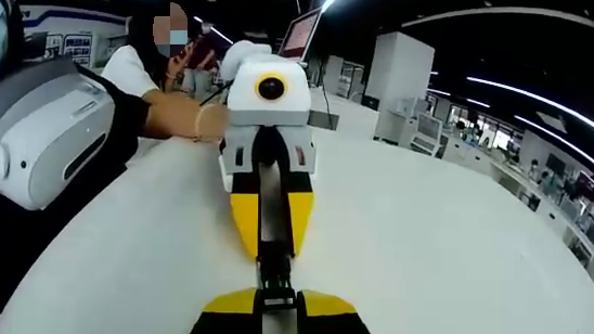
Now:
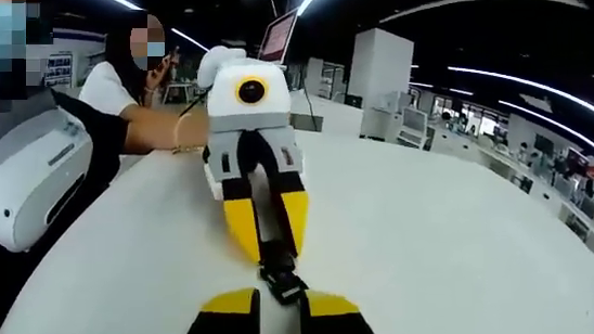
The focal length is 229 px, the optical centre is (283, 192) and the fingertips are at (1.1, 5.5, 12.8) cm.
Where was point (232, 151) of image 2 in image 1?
[248, 145]
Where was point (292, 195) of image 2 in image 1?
[298, 196]
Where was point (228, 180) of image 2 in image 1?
[239, 173]
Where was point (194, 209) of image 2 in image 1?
[207, 197]
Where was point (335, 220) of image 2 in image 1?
[340, 216]
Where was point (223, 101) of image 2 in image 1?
[244, 96]
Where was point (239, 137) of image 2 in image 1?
[256, 132]
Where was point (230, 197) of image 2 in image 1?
[238, 191]
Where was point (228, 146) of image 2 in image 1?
[244, 140]
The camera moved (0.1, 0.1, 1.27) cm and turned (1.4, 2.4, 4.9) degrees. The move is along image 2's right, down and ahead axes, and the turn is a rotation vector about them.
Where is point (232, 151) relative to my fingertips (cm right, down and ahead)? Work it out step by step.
Same point in image 1: (248, 145)
Lens distortion: small
With the camera's turn undone = (248, 145) rotated by (-1.4, -2.4, -4.9) degrees = (235, 154)
Disparity in x = 235 - 232 = 3 px, too small to triangulate
Depth: about 18.4 cm
Right of the camera = (x - centre x) * depth / focal length = (232 - 283) * 18.4 / 229 = -4.1 cm
Down from the camera = (y - centre y) * depth / focal length = (151 - 192) * 18.4 / 229 = -3.3 cm
From the fingertips = (right, down, depth) - fingertips = (-4.1, -3.3, 18.4) - (1.1, 5.5, 12.8) = (-5.2, -8.8, 5.6) cm
If I closed now, would that point be between the fingertips? no
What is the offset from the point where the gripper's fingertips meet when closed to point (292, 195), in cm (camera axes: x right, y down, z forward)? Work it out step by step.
Same point in image 1: (298, 196)
Lens distortion: small
With the camera's turn undone = (298, 196) rotated by (-1.4, -2.4, -4.9) degrees = (289, 201)
Disparity in y = 201 - 195 = 6 px, too small to triangulate
Depth: about 18.2 cm
Right of the camera = (x - centre x) * depth / focal length = (292 - 283) * 18.2 / 229 = 0.7 cm
Down from the camera = (y - centre y) * depth / focal length = (195 - 192) * 18.2 / 229 = 0.2 cm
From the fingertips = (right, down, depth) - fingertips = (0.7, 0.2, 18.2) - (1.1, 5.5, 12.8) = (-0.4, -5.3, 5.4) cm
If I closed now, would that point be between the fingertips? no
